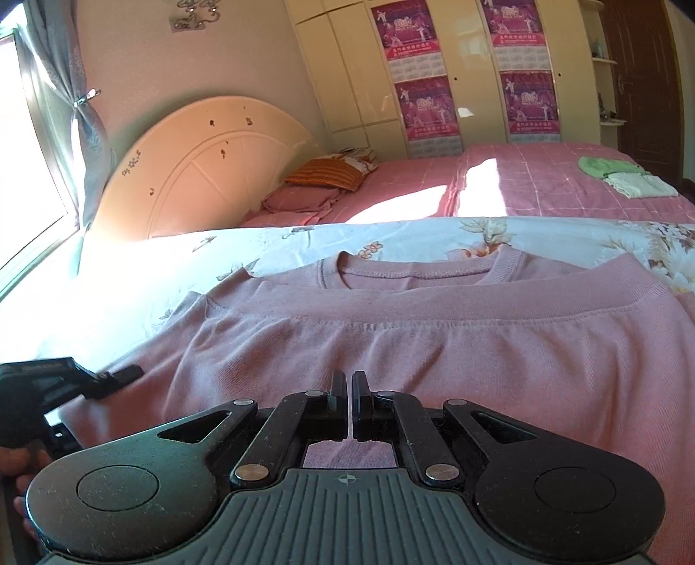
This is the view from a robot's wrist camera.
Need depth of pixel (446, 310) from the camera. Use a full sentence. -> Pixel (446, 310) lies at roughly 9.2in from the camera.
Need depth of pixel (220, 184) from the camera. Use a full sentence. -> Pixel (220, 184) lies at roughly 51.2in from the camera.
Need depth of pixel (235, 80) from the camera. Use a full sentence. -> Pixel (235, 80) lies at roughly 53.9in from the camera.
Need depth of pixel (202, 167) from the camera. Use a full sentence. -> Pixel (202, 167) lies at roughly 47.1in from the camera.
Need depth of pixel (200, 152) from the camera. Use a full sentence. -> Pixel (200, 152) lies at roughly 46.4in from the camera.
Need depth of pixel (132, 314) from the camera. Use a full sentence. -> Pixel (132, 314) lies at roughly 15.8in from the camera.
